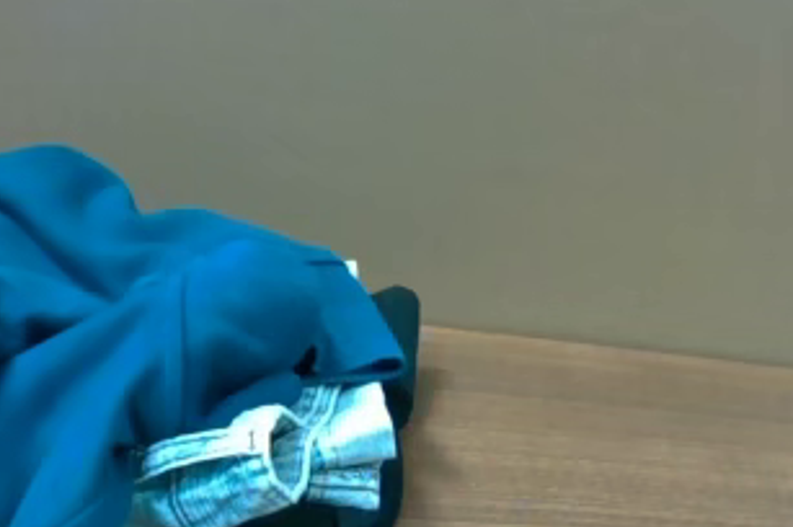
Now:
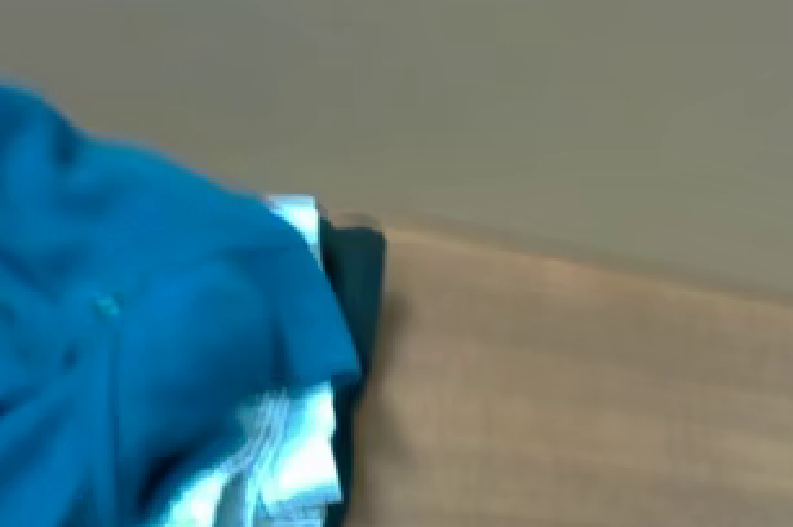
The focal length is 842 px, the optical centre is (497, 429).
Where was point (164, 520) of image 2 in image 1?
[225, 425]
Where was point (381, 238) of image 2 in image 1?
[413, 296]
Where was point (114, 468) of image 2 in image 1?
[182, 359]
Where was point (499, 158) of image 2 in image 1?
[515, 246]
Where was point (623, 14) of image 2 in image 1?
[608, 97]
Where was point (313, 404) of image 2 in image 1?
[362, 392]
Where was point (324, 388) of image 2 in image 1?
[371, 386]
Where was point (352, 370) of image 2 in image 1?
[398, 360]
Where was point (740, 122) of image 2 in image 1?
[724, 186]
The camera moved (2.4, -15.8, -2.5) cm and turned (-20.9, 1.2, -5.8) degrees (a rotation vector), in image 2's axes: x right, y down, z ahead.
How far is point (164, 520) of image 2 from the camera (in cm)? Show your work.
Same point in image 1: (225, 425)
Lens distortion: small
Without the rotation = (225, 425) rotated by (20.9, -1.2, 5.8) degrees = (201, 70)
Shift in y = 70 - 520 = -450 px
Pixels from centre = 70 - 429 = -359 px
Depth = (focal length · move down - pixels from centre · move ahead) / shift = (842 · (-15.8) - (-359) · (-2.5)) / (-450) = (-13303.6 - 897.5) / (-450) = -14201.1 / (-450) = 31.6 cm
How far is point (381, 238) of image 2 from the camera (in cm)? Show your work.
Same point in image 1: (413, 296)
Lens distortion: small
Without the rotation = (413, 296) rotated by (20.9, -1.2, 5.8) degrees = (415, -66)
Shift in y = -66 - 238 = -304 px
Pixels from centre = -66 - 429 = -495 px
Depth = (focal length · move down - pixels from centre · move ahead) / shift = (842 · (-15.8) - (-495) · (-2.5)) / (-304) = (-13303.6 - 1237.5) / (-304) = -14541.1 / (-304) = 47.8 cm
